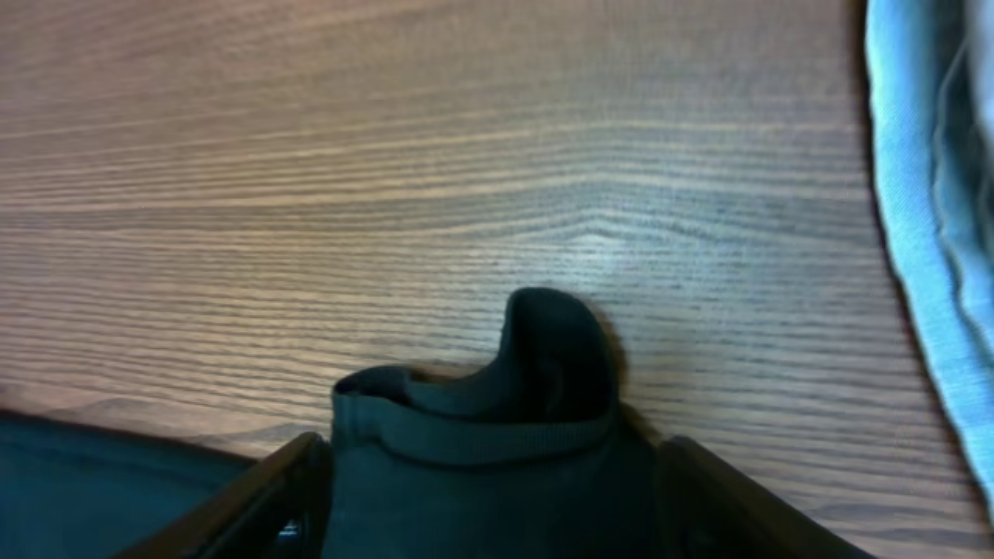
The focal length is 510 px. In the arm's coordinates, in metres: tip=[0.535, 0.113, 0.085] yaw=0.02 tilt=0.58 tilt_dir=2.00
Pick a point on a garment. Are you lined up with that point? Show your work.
Garment: at (494, 460)
Where the gripper would land: (555, 400)
Error right in the image ≈ -0.020 m
Error up in the image ≈ -0.022 m
Image right, in the arm's axes = (cos(yaw), sin(yaw)) = (cos(0.02), sin(0.02)) = (1.000, 0.020)
Image up, in the arm's axes = (-sin(yaw), cos(yaw)) = (-0.020, 1.000)
Move = error right · image right + error up · image up = -0.020 · (1.000, 0.020) + (-0.022) · (-0.020, 1.000) = (-0.020, -0.022) m
New position = tip + move = (0.535, 0.113) + (-0.020, -0.022) = (0.515, 0.091) m
Length of the move = √((-0.020)² + (-0.022)²) = 0.030 m
Lined up (within 0.02 m)? 0.030 ≥ 0.02, so no
